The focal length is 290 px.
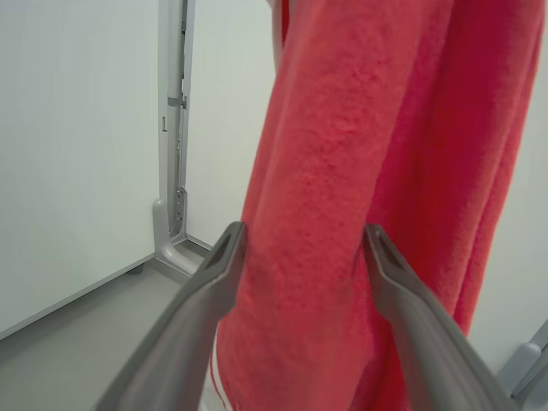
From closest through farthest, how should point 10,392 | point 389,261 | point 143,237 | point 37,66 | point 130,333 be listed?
point 389,261, point 37,66, point 10,392, point 130,333, point 143,237

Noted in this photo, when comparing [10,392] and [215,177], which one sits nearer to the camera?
[10,392]

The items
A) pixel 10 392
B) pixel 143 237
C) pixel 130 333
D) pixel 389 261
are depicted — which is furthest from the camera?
pixel 143 237

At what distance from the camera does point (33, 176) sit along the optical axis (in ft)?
1.715

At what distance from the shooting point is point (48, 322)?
27.56 inches

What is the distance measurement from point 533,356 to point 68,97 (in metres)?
1.038

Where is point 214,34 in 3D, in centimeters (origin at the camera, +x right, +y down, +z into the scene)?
(-14.2, -41.0, 69.0)

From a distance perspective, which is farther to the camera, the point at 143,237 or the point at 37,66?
the point at 143,237

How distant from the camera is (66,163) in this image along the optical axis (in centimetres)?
56.3

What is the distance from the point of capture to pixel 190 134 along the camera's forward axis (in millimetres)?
834

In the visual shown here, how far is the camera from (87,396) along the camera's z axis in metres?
0.567

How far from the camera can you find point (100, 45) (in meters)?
0.535

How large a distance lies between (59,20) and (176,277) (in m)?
0.662

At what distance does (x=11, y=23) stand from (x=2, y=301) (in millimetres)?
482

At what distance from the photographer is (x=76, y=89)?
0.530 meters

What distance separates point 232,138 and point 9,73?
44.0 centimetres

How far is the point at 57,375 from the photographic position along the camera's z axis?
1.949ft

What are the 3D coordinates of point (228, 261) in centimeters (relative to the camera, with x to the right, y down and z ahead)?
(-1.4, 1.8, 9.2)

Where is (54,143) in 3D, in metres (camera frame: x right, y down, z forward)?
(-0.394, -0.111, 0.530)

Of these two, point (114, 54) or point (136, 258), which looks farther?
point (136, 258)

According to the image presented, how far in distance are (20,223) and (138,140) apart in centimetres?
27.6

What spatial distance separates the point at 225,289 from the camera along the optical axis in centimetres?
8.7
